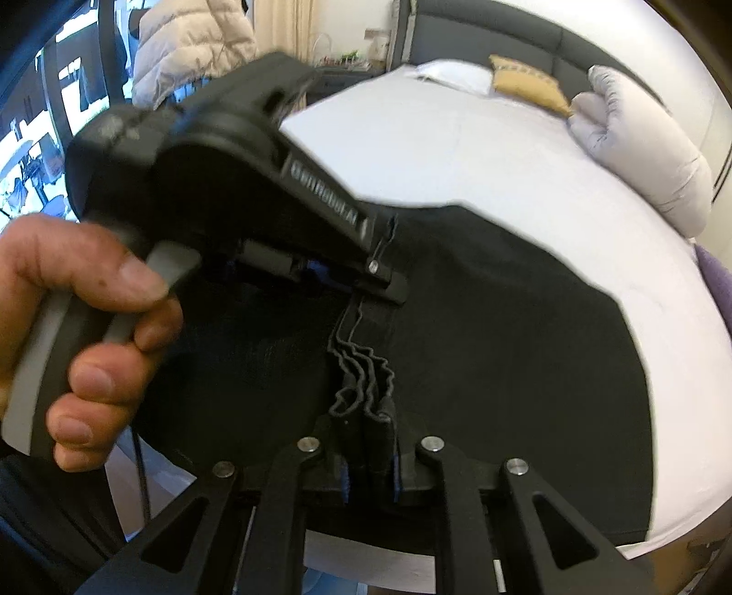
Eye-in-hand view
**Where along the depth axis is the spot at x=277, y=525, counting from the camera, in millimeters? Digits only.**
46

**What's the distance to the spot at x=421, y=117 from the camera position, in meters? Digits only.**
0.493

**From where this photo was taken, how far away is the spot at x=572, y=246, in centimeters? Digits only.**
27.0

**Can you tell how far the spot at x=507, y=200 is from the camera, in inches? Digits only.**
12.1

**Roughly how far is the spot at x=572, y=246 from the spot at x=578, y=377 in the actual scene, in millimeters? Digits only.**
200

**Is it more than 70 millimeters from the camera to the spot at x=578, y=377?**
yes

